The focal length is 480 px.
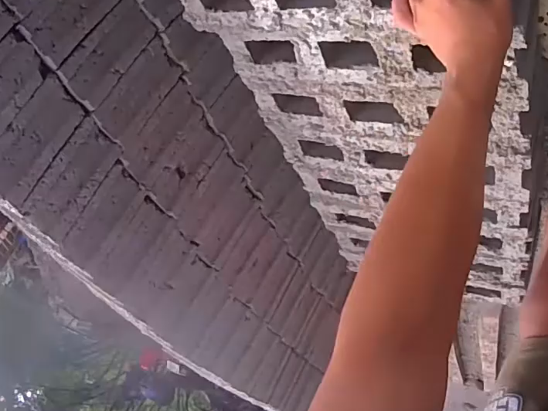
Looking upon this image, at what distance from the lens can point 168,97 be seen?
858 mm

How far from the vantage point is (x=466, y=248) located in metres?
0.300

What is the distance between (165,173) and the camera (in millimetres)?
902

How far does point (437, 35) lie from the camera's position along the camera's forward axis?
1.196 feet

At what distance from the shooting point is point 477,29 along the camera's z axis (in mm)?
327

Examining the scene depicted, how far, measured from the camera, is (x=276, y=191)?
1.218 m

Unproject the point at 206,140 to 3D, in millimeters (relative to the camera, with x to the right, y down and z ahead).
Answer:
(-141, -132, 973)

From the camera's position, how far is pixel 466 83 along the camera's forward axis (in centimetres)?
32.2

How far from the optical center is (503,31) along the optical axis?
33.5cm

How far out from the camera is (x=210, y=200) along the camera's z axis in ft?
3.346
